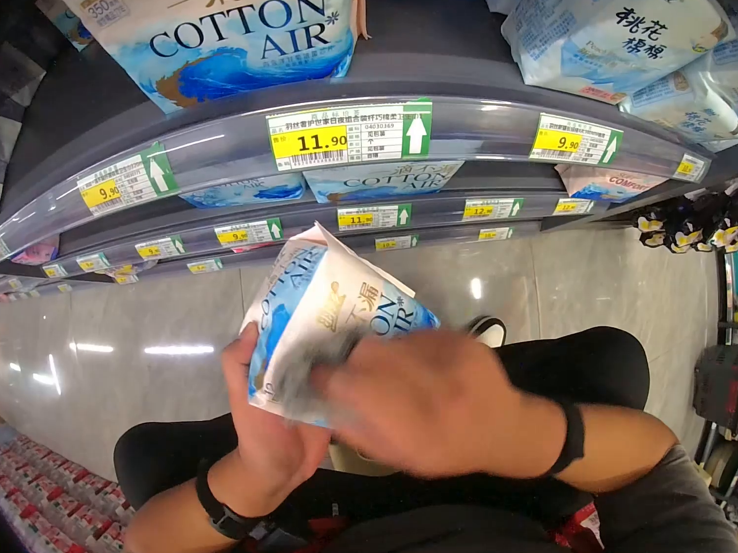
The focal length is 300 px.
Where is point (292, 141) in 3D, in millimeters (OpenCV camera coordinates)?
(-45, -77, 157)

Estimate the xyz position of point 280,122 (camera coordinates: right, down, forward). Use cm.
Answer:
(-5.1, -8.5, 14.7)

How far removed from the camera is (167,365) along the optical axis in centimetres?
71.6

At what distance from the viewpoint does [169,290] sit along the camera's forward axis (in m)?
0.704

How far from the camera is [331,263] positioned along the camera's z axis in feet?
0.575

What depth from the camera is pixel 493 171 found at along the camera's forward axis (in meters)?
0.363

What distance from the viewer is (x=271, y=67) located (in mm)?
112

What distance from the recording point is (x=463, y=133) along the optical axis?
0.169m

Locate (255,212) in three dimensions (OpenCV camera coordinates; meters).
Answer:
(-0.147, -0.080, 0.361)

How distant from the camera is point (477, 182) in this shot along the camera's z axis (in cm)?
37.0

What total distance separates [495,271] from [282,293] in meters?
0.705

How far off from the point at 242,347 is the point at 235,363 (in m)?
0.012

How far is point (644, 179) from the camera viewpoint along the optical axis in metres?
0.270

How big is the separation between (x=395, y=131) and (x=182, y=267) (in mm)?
741

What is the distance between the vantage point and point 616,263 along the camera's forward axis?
79.8cm

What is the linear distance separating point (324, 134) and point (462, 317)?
2.232 feet
